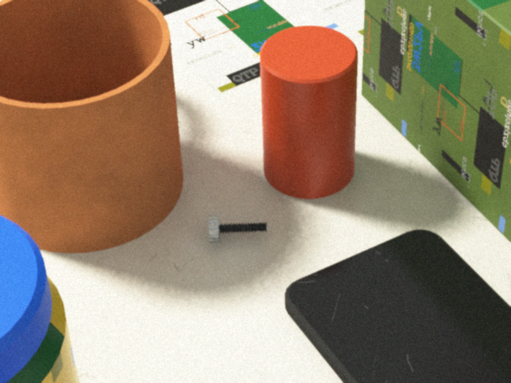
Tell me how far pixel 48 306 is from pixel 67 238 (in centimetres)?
19.7

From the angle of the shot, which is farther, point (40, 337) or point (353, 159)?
point (353, 159)

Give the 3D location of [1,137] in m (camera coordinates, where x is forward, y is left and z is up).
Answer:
(0.491, 0.102, 0.022)

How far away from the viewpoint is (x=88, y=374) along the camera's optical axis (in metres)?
0.475

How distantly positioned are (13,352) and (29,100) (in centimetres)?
27.4

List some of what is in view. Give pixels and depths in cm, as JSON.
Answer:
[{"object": "cylinder", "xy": [309, 110], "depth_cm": 51.2}]

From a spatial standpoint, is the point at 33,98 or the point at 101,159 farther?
the point at 33,98

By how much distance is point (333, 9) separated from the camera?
659 millimetres

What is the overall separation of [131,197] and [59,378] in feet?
0.626

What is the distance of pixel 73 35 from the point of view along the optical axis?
554 millimetres

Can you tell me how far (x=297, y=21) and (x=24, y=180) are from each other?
0.209 metres

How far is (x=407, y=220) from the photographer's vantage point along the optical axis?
534 millimetres

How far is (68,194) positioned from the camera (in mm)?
503

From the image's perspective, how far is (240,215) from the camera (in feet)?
1.771

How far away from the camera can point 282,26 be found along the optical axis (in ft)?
2.127

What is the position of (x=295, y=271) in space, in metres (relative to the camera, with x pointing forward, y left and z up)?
(0.513, -0.017, -0.034)

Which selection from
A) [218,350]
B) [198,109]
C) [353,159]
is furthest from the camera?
[198,109]

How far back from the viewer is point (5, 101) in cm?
47.6
